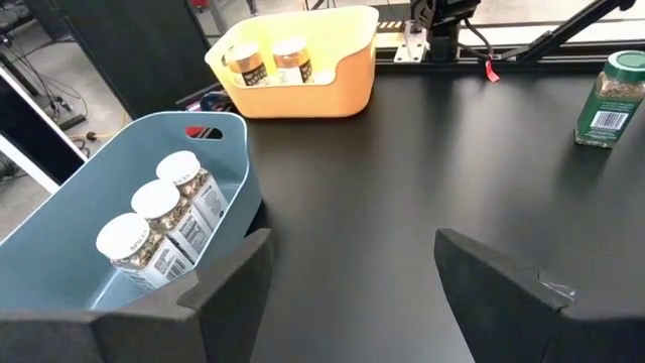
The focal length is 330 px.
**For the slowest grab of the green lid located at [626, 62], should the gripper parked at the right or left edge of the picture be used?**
left

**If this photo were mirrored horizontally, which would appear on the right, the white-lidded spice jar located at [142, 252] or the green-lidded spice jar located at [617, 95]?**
the white-lidded spice jar

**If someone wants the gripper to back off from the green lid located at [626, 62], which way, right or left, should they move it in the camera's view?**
left

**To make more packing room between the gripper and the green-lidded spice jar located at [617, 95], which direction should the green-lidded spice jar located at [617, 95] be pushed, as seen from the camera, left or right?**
right

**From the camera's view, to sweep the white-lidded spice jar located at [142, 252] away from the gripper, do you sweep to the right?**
no

